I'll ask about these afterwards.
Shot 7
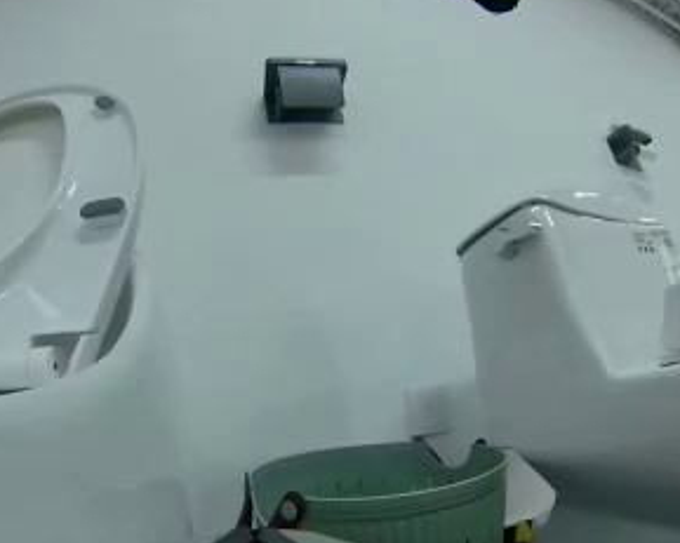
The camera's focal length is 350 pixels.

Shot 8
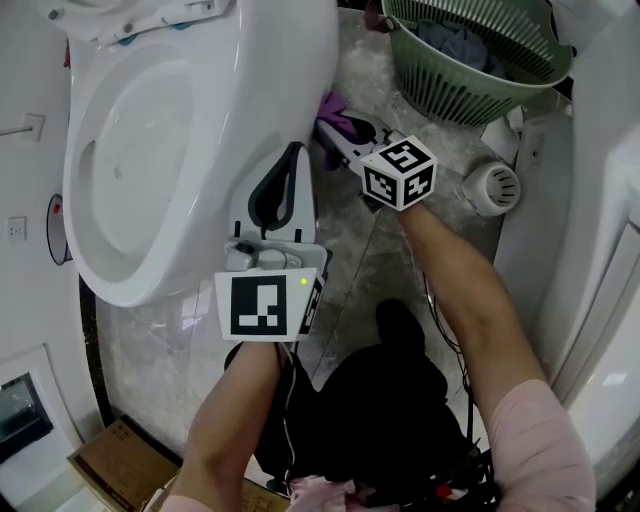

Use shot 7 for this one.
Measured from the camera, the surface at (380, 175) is 834 millimetres away.
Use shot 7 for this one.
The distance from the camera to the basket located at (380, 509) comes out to 277 millimetres.
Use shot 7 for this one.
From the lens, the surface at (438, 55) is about 1062 millimetres away.
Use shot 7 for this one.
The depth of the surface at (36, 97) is 354 millimetres.
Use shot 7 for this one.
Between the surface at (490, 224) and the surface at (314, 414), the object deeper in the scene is the surface at (314, 414).
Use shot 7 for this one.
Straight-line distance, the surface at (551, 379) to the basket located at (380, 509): 249 millimetres.
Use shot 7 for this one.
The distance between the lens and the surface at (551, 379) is 385 millimetres.
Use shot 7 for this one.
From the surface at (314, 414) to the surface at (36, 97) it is 664 millimetres.
